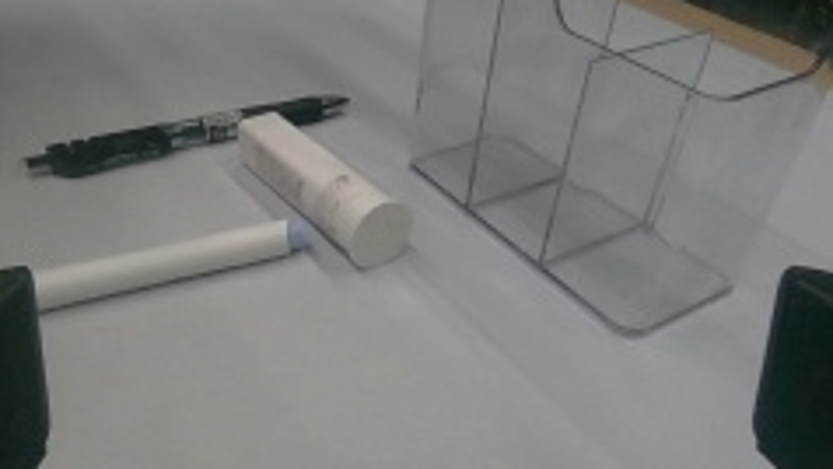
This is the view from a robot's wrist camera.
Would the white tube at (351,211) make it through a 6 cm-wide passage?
yes
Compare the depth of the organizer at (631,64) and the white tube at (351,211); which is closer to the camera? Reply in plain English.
Depth-wise, of the organizer at (631,64) and the white tube at (351,211), the nearer is the organizer.
